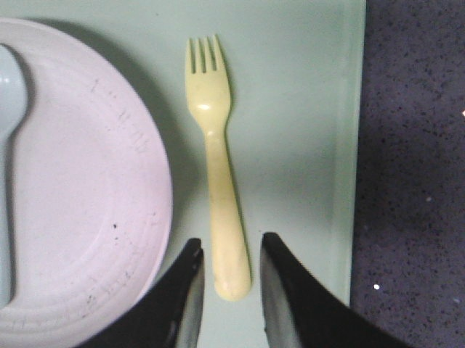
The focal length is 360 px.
**Would the NumPy slice img[:, img.shape[1] // 2:] include the pale blue spoon near [13, 90]?**
No

**Of the gripper's right or left sides in the wrist camera view, which one lacks the pale blue spoon near [13, 90]?**
Right

